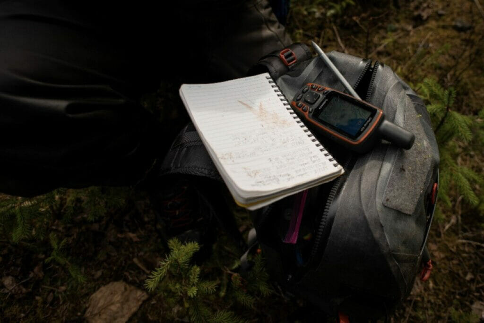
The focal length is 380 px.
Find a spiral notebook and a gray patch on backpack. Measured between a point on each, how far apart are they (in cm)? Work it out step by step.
Spiral notebook: pixel (256, 140), depth: about 43.8 cm
Gray patch on backpack: pixel (410, 167), depth: about 42.2 cm
Gap across the image: about 17.4 cm
Depth gap = 43.8 - 42.2 = 1.6 cm
Distance = sqrt(gap across the image^2 + depth gap^2) = sqrt(17.4^2 + 1.6^2) = 17.5 cm
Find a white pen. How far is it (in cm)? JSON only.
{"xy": [335, 71], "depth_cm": 48.6}
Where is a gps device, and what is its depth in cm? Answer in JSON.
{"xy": [347, 119], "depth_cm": 43.8}
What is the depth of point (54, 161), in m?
0.446
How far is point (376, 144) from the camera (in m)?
0.437
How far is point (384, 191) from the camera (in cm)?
40.7
